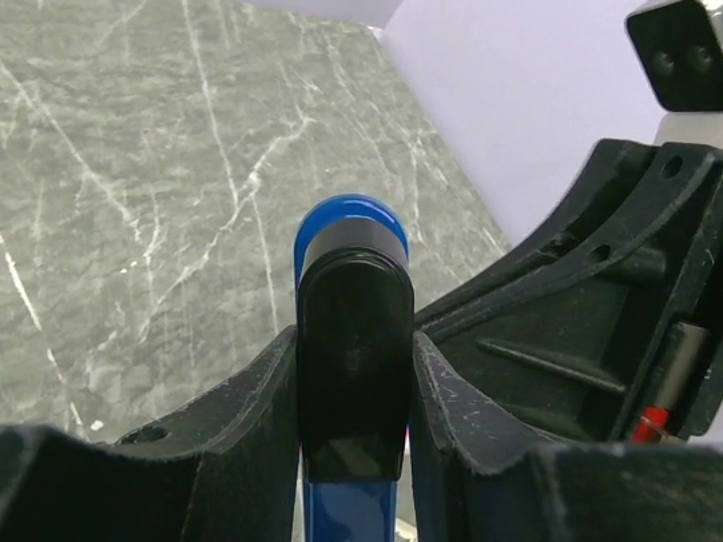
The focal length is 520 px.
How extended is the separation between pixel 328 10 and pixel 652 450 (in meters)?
0.852

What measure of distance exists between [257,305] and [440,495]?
40.3 cm

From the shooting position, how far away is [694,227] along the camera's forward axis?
0.483 feet

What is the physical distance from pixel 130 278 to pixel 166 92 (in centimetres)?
22.2

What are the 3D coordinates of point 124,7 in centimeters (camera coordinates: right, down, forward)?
(-24.9, -27.8, 56.1)

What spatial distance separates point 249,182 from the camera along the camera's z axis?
53.4 cm

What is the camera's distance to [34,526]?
38 millimetres

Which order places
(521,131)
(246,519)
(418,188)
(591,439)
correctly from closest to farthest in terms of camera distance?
(246,519)
(591,439)
(418,188)
(521,131)

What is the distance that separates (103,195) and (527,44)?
0.584m

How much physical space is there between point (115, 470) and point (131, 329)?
380mm

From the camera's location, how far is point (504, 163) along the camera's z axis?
2.565 feet

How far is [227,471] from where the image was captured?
0.235ft

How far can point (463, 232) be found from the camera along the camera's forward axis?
706 mm

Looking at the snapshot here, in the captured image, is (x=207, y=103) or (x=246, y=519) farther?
(x=207, y=103)

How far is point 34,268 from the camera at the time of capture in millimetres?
377

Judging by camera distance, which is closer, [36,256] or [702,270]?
[702,270]

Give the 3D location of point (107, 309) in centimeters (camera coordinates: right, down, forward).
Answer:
(-18.7, 2.8, 39.0)

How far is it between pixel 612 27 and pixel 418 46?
0.304 m

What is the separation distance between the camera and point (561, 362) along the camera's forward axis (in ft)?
0.546

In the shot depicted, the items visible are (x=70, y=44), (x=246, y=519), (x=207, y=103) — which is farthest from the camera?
(x=207, y=103)

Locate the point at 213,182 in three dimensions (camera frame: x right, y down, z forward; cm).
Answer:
(-14.2, -8.5, 50.8)

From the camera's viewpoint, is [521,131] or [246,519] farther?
[521,131]

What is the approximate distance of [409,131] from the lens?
759 millimetres
